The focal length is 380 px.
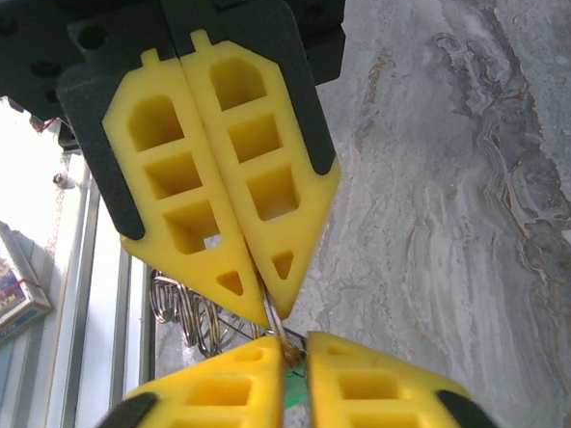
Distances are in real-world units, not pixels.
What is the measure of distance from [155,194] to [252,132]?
0.082ft

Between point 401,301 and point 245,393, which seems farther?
point 401,301

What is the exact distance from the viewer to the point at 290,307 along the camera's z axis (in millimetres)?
88

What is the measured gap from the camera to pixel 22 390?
0.243 m

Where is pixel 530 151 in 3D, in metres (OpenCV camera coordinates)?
(0.190, -0.048, 0.285)

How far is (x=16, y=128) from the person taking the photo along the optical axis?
35.1cm

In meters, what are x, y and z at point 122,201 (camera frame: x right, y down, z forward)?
(-0.035, -0.003, 0.081)

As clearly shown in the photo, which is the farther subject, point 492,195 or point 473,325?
point 492,195

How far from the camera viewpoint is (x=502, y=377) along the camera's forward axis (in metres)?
0.218

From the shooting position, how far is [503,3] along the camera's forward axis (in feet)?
1.198

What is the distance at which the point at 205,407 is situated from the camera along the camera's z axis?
0.200ft

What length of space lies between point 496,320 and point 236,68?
23.0 cm

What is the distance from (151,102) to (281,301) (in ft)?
0.171

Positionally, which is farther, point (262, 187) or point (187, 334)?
point (187, 334)

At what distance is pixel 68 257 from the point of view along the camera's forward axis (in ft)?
0.931

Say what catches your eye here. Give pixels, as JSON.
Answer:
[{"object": "green key", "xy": [293, 394]}]

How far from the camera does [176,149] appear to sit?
0.080 m

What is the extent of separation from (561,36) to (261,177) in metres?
0.395
